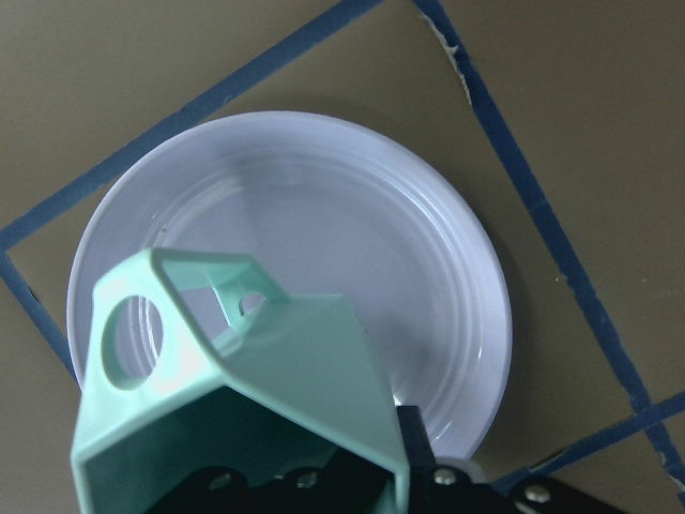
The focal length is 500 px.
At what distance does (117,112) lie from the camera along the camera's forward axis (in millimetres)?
232

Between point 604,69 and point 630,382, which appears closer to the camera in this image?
point 604,69

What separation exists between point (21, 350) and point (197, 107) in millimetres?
160

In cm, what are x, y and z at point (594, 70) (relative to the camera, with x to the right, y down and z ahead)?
(10.8, -8.2, 21.5)

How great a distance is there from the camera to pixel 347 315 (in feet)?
0.688

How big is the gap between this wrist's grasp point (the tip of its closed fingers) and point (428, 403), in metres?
0.089

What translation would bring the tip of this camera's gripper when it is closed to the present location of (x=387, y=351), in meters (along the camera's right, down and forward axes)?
(0.008, -0.012, 0.083)

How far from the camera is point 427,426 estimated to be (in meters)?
0.243

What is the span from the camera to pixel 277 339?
0.141 meters

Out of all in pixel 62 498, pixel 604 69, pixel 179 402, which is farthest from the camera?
pixel 62 498

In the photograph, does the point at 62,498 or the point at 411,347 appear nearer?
the point at 411,347

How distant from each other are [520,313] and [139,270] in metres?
0.177

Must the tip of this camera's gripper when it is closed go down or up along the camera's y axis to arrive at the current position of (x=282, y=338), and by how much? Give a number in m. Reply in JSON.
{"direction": "up", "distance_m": 0.034}

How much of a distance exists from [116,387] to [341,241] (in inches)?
5.13

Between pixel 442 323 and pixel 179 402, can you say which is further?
pixel 442 323

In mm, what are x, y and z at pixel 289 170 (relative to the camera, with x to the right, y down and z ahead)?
(-25, -40, 225)

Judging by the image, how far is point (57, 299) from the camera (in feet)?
0.832

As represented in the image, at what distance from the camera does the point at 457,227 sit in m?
0.213

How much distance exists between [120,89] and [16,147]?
0.060 m

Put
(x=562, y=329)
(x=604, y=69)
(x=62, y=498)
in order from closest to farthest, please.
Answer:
(x=604, y=69) < (x=562, y=329) < (x=62, y=498)

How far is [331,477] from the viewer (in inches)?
4.48

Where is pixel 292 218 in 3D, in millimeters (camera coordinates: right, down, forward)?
(-25, -19, 233)

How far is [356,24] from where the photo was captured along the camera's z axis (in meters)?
0.217

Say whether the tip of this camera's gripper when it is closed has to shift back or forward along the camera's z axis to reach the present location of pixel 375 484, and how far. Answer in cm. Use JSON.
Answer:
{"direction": "back", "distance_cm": 4.7}

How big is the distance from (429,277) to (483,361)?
45 millimetres

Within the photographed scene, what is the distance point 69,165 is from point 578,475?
0.298 metres

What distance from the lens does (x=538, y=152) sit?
22.3cm
